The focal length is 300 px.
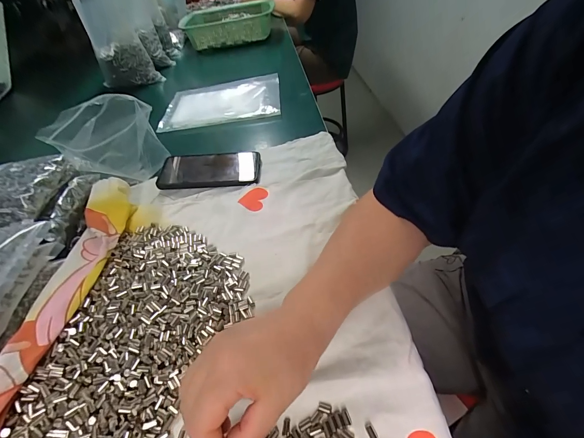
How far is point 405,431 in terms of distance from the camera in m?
0.240

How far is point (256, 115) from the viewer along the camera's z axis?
62.0 cm

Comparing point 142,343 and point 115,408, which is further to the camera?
point 142,343

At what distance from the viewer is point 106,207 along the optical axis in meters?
0.421

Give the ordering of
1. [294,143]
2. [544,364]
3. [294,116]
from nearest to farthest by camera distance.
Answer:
[544,364], [294,143], [294,116]

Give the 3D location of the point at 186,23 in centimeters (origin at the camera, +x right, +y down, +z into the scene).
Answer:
(-34.4, -63.6, 97.6)

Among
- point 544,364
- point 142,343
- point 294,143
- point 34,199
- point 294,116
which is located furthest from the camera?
point 294,116

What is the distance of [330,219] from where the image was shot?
1.313ft

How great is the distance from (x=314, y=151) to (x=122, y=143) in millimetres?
289

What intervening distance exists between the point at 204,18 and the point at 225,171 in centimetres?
76.1

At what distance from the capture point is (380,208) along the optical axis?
31.4 cm

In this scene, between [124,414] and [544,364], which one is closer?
[544,364]

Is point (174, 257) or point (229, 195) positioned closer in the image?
point (174, 257)

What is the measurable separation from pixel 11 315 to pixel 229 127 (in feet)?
1.489

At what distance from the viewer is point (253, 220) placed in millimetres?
423

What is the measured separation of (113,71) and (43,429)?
0.811 metres

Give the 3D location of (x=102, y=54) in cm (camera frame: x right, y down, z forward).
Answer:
(-46.5, -40.4, 73.6)

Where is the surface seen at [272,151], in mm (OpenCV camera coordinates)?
(-35, -120, 536)

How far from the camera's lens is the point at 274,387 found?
20.2cm

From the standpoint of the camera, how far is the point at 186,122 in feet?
2.107

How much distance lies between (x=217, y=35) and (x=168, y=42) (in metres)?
0.173

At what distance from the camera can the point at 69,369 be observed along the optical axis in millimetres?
281

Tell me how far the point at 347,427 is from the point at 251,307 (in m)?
0.142
